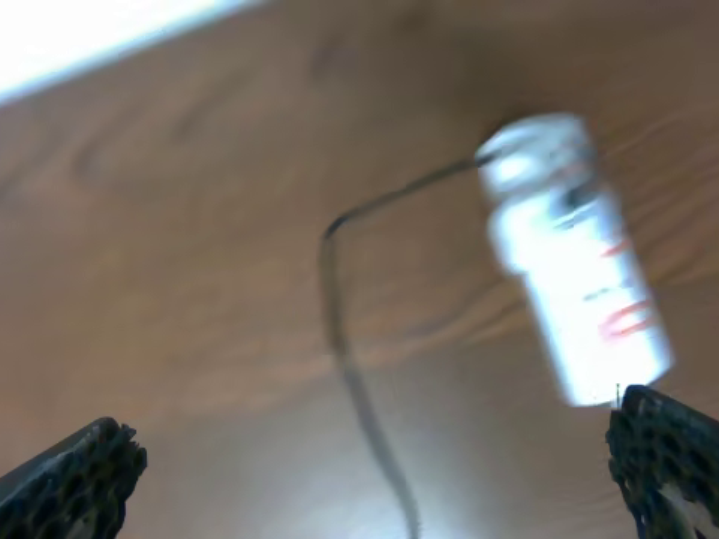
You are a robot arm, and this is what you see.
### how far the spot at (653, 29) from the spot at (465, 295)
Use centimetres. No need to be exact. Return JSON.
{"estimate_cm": 26}

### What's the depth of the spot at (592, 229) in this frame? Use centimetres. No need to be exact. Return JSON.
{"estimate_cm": 32}

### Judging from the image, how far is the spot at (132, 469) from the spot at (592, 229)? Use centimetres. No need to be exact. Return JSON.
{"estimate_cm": 30}

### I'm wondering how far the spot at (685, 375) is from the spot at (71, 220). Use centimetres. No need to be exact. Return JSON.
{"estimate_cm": 52}

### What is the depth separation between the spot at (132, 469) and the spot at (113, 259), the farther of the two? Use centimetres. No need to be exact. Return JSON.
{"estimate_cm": 33}

